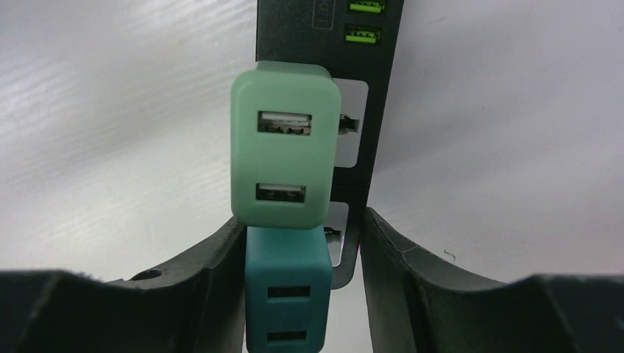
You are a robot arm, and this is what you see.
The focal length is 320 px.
Is the black power strip leftward or rightward of the gripper? Answer: right
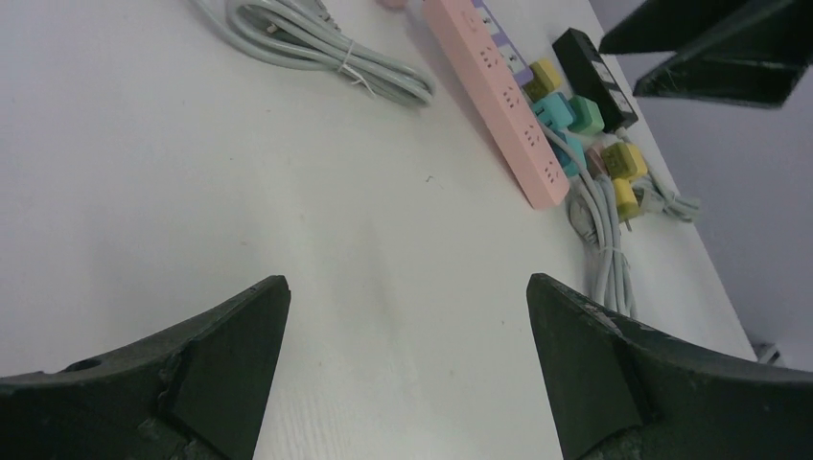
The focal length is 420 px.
Is the pink power strip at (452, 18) leftward or rightward of the gripper? Answer: right
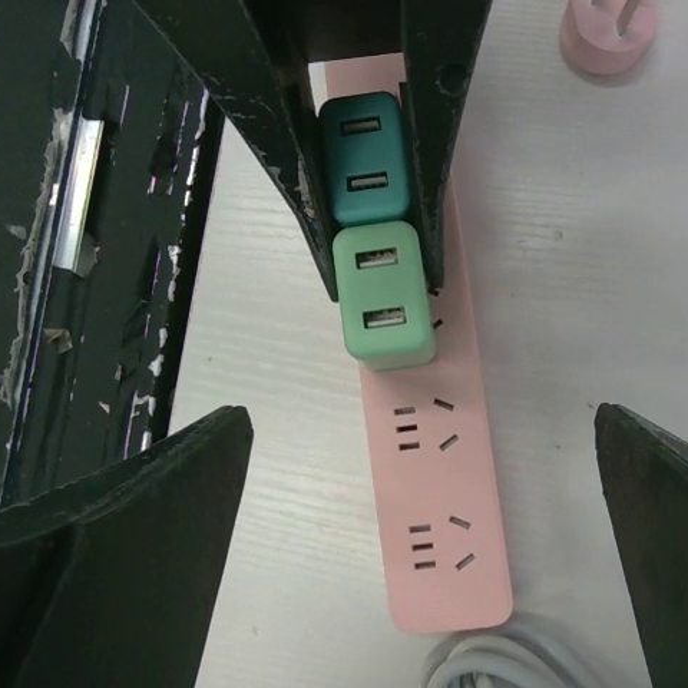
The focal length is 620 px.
Is the teal plug at (359, 118) leftward or rightward of the gripper? Answer: left
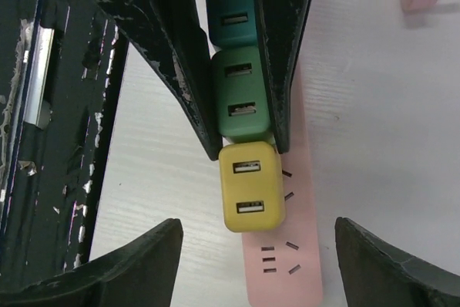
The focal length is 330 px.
Is the pink strip at (285, 288) leftward or rightward of the gripper? Answer: right
